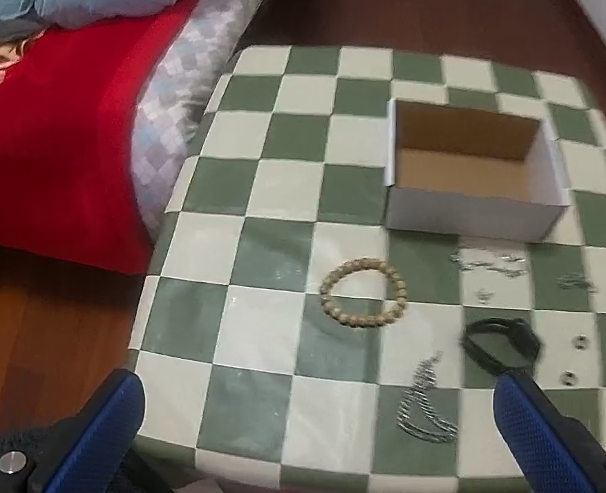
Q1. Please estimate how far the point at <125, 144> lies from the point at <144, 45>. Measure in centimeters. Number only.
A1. 17.6

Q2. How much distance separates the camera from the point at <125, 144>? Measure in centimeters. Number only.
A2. 51.8

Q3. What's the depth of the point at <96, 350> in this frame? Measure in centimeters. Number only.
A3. 85.1

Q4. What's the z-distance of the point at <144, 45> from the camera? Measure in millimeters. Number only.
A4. 565

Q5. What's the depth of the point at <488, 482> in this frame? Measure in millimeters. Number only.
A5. 302

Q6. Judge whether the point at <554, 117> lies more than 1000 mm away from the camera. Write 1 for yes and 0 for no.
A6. 0

